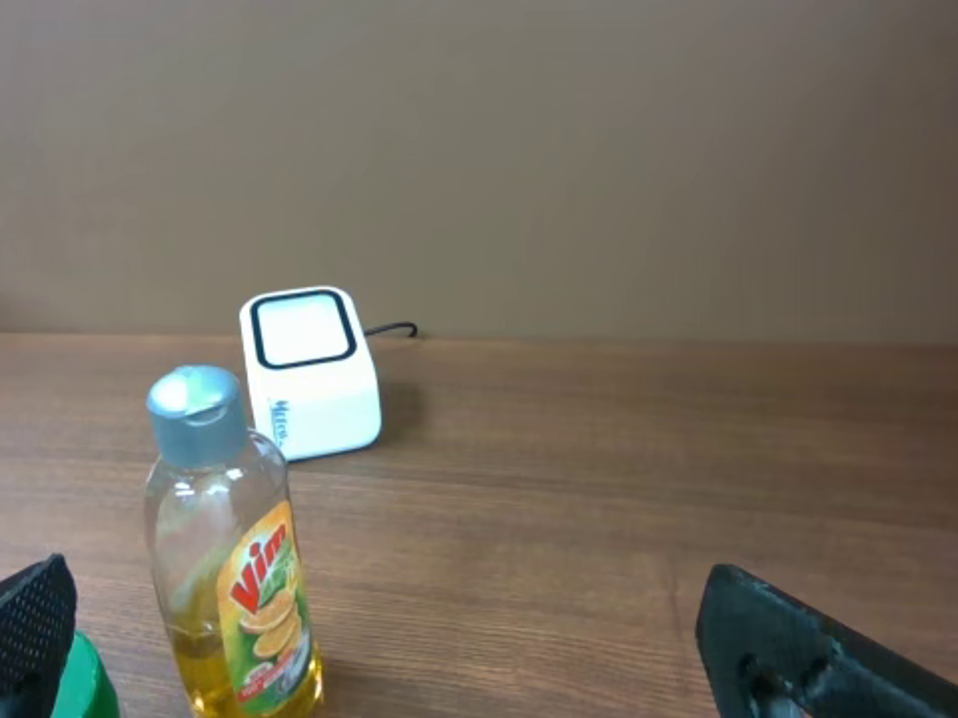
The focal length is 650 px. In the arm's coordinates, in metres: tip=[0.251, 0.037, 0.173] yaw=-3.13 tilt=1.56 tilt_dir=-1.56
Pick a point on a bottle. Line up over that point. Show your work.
Bottle: pixel (218, 499)
Spot straight below the gripper: below the picture
Error right in the picture ≈ -0.065 m
Error up in the picture ≈ 0.114 m
Picture right, in the arm's axes = (cos(yaw), sin(yaw)) = (cos(-3.13), sin(-3.13)) = (-1.000, -0.012)
Picture up, in the arm's axes = (-sin(yaw), cos(yaw)) = (0.012, -1.000)
Move = error right × picture right + error up × picture up = -0.065 × (-1.000, -0.012) + 0.114 × (0.012, -1.000) = (0.066, -0.113) m
Target = tip + move = (0.251, 0.037) + (0.066, -0.113) = (0.317, -0.076) m
Distance to move = √(0.066² + (-0.113)²) = 0.131 m
Lined up before moving (within 0.02 m)? 0.131 ≥ 0.02, so no
